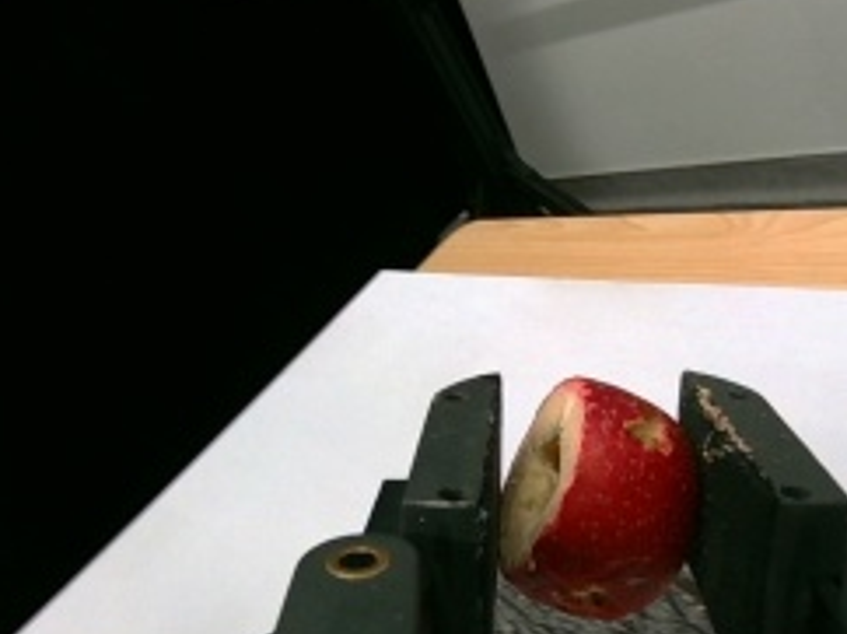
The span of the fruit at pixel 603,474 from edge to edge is 2.3 cm.
